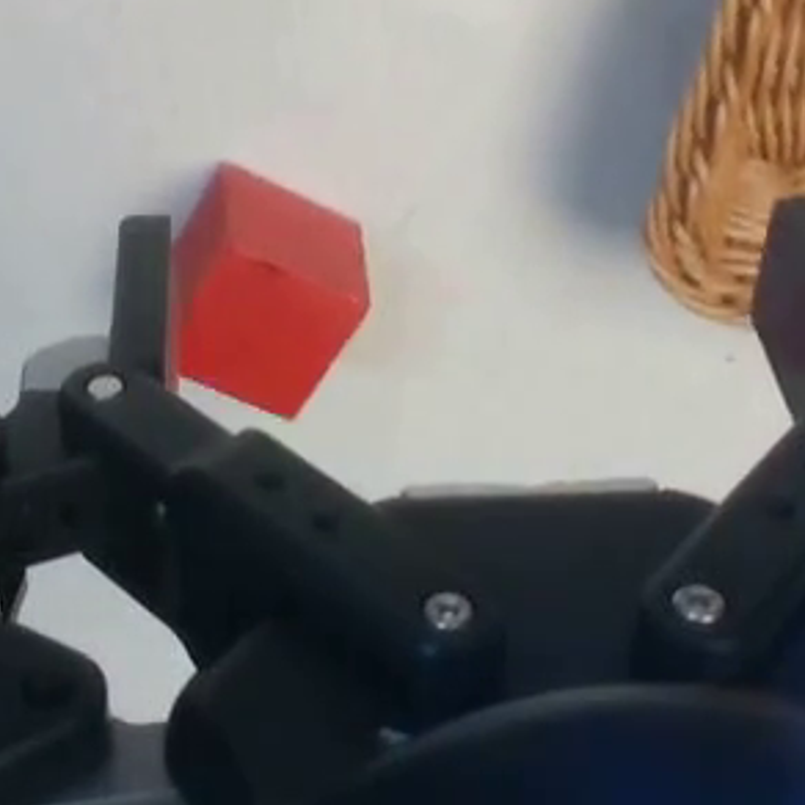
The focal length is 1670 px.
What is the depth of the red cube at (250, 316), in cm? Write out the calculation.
True size ≈ 6.6 cm
Endpoints: (216, 390), (305, 200)
Size in pixels = √((305 - 216)² + (390 - 200)²) = 210 px
Distance = focal length · true size / size in pixels = 1670 · 6.6 / 210 = 52.5 cm
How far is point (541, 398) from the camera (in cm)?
58.4
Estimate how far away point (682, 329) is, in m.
0.567
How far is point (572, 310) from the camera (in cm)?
56.1
